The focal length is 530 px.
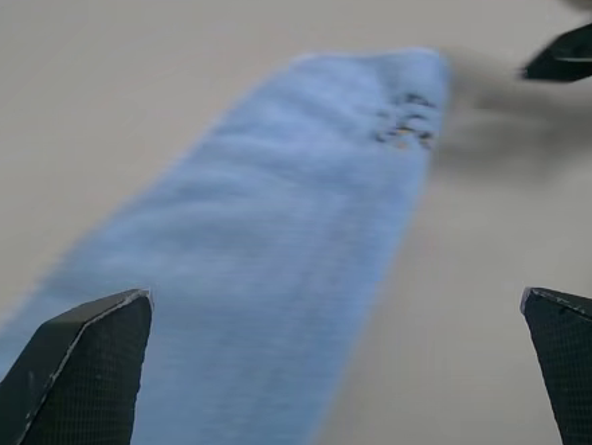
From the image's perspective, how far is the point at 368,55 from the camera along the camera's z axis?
0.359 meters

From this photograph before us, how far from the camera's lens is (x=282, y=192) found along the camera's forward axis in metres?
0.245

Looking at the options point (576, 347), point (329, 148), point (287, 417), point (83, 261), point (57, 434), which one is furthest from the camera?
point (329, 148)

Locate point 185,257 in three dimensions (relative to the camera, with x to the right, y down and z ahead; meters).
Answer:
(-0.044, 0.014, 0.211)

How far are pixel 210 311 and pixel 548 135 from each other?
0.723 feet

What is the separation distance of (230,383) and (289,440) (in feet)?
0.086

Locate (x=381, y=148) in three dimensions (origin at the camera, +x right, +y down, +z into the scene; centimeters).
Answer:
(4.4, -3.8, 27.9)

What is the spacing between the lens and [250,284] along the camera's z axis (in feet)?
0.659

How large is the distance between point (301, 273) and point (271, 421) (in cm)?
6.3

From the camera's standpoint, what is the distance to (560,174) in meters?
0.275

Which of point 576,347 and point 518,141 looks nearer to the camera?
point 576,347

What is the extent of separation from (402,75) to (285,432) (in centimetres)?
24.1

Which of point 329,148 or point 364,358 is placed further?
point 329,148

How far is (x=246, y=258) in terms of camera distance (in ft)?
0.692

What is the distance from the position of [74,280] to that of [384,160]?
0.156 m

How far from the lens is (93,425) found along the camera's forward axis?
0.070m

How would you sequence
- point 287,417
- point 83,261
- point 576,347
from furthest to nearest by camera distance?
point 83,261, point 287,417, point 576,347

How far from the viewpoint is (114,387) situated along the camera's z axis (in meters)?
0.079

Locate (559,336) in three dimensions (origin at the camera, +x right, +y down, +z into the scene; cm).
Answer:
(4.5, 1.9, 8.9)

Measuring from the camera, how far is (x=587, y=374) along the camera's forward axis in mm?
80

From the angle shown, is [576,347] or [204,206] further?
[204,206]

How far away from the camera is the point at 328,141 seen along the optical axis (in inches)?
11.08

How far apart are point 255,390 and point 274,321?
2.8 cm
